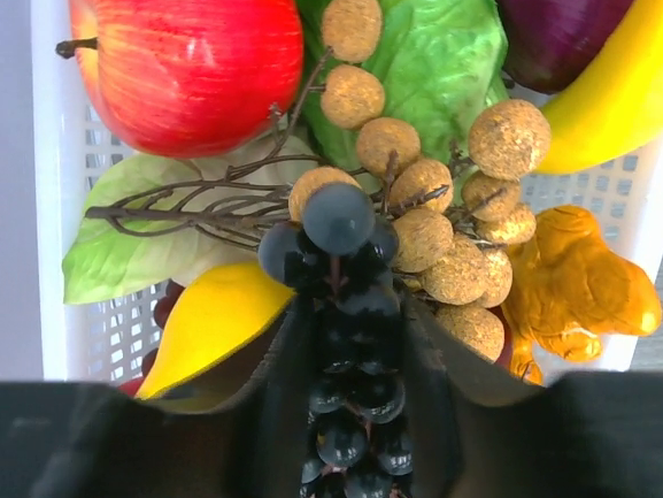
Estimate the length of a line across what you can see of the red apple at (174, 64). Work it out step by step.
Physical size ~ 7.5 cm
Edge pixels: (78, 64), (301, 64)
Apparent size = 301 - 78 = 223 px
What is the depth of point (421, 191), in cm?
14.8
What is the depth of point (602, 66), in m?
0.16
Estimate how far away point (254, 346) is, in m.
0.10
